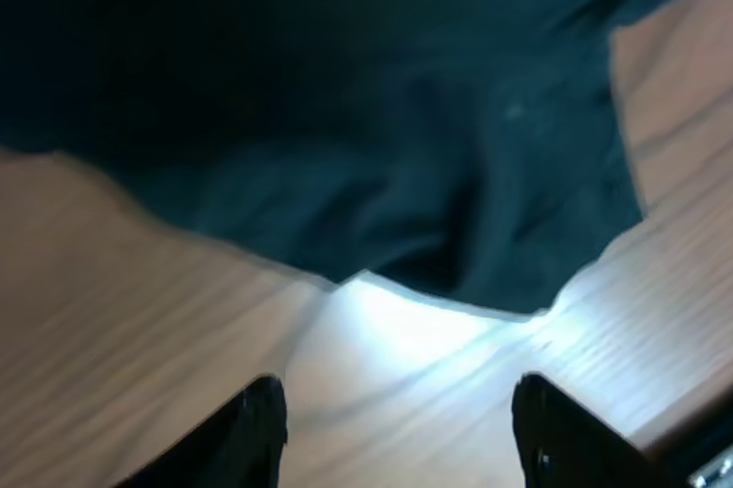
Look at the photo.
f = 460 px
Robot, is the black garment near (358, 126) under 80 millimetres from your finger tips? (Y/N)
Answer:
N
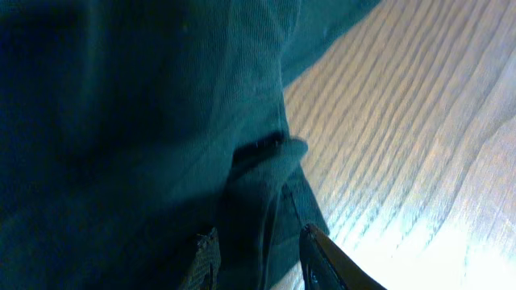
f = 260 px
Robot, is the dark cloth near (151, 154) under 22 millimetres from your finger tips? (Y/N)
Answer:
N
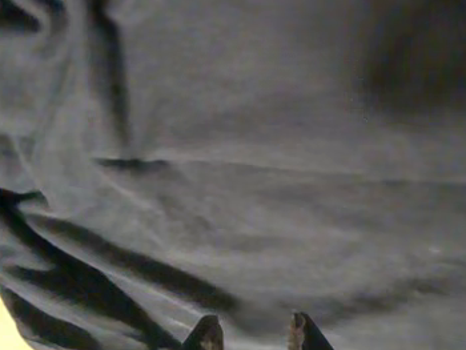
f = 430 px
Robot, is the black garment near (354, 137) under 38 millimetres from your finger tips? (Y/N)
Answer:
N
